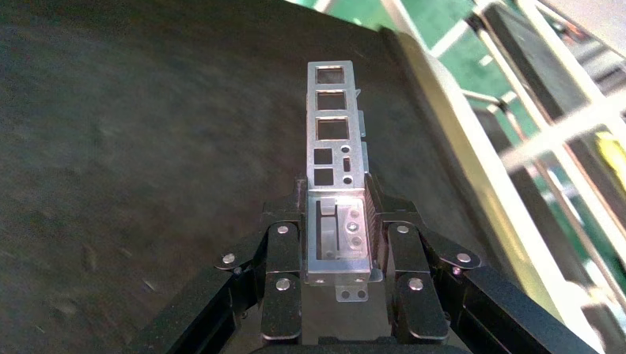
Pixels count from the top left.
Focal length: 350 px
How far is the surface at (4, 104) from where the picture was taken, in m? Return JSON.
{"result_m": 0.168}
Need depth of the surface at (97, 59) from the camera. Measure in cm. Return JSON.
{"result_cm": 20.6}
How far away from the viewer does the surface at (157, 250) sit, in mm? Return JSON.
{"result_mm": 179}
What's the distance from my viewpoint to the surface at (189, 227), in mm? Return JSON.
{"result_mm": 193}
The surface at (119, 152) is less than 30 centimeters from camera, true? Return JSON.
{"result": true}
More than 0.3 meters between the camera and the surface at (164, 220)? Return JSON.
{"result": false}
